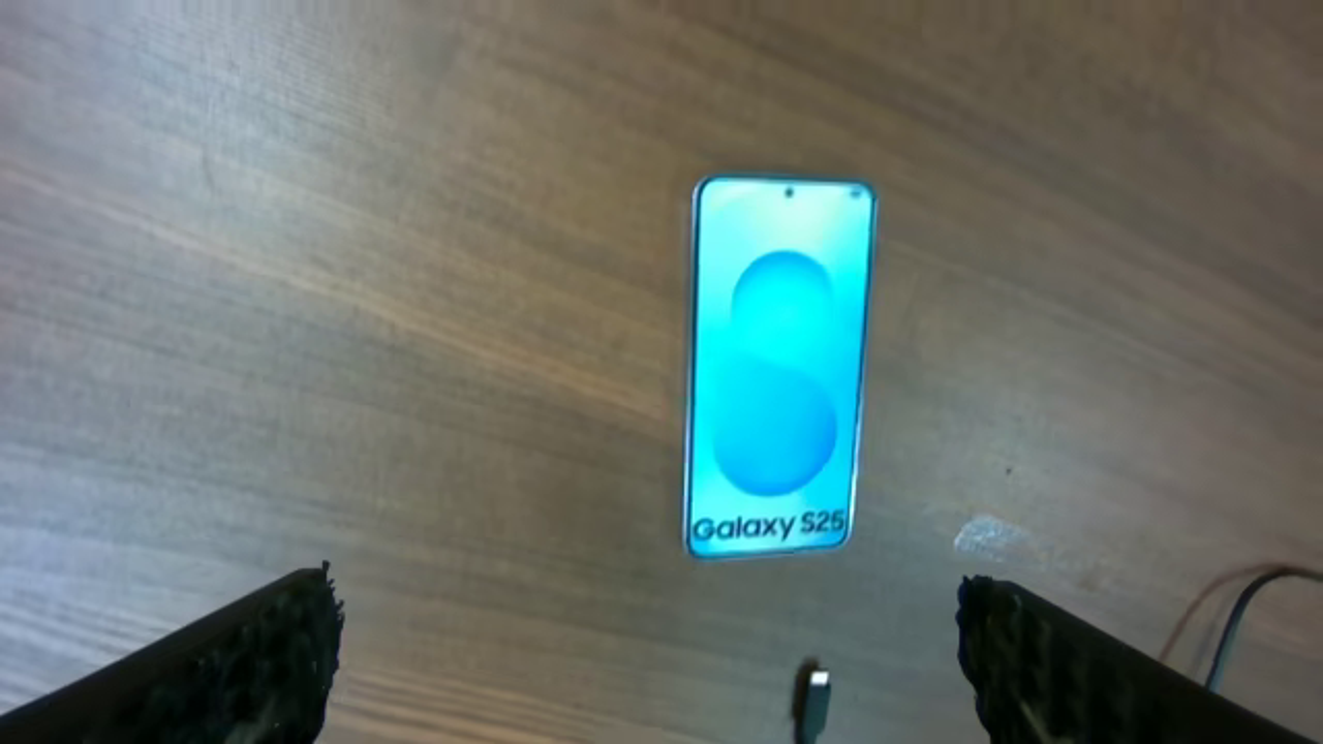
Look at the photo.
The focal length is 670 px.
**Question:** What's the phone located at column 782, row 228's width, in inches?
**Answer:** Approx. 2.7 in

**Question:** The phone located at column 782, row 228 — how long is it, in inches?
**Answer:** Approx. 5.7 in

